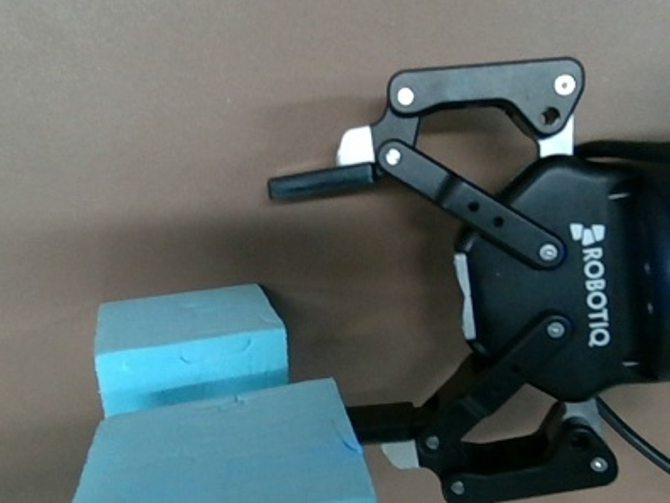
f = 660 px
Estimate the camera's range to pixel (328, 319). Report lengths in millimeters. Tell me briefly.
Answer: From the lens, pixel (328, 319) is about 276 millimeters away.
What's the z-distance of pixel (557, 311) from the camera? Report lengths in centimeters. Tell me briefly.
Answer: Relative to the camera, pixel (557, 311) sits at a depth of 19.2 centimeters.
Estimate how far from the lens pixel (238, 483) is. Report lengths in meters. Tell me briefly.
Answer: Pixel (238, 483) is at a depth of 0.130 meters.
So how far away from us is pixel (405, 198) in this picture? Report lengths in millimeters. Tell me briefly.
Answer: The z-distance from the camera to pixel (405, 198) is 275 millimeters.
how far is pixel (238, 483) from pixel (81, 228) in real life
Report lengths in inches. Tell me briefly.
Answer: The distance separating pixel (81, 228) and pixel (238, 483) is roughly 5.7 inches.
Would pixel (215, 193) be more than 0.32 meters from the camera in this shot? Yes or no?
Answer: No
